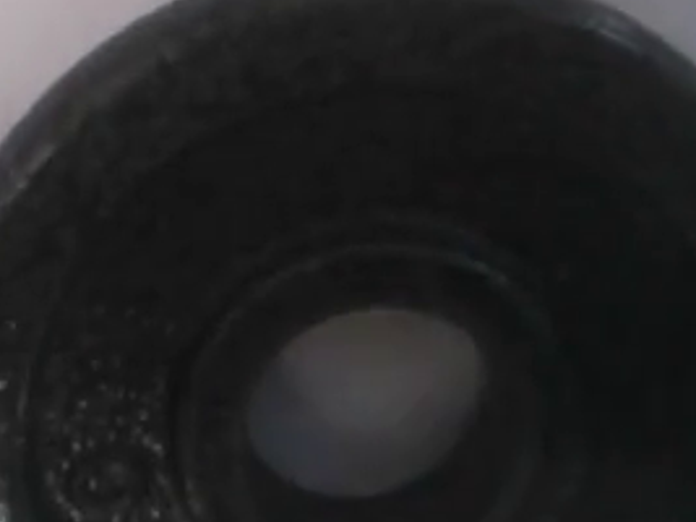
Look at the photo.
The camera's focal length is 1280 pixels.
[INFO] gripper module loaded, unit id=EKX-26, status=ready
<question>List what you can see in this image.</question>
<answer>A round black object with a central opening, and a pale background.</answer>
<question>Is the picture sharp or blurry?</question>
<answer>It is blurry, with little fine detail visible.</answer>
<question>Looking at this photo, what's the depth of the spot at (585, 439)? Answer in millimeters. Return JSON.</question>
<answer>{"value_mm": 135}</answer>
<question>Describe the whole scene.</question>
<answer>A dark, round object fills most of the view, with an oval opening near the lower middle that shows a greyish area. Small pale specks show on its lower left side. A plain, pale background is visible at the upper corners.</answer>
<question>Find the real distance, not the image one, between the point at (134, 374) and the spot at (126, 460). Answer in millimeters. Return JSON.</question>
<answer>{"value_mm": 9}</answer>
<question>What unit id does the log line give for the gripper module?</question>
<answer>The unit id in the log line is EKX-26.</answer>
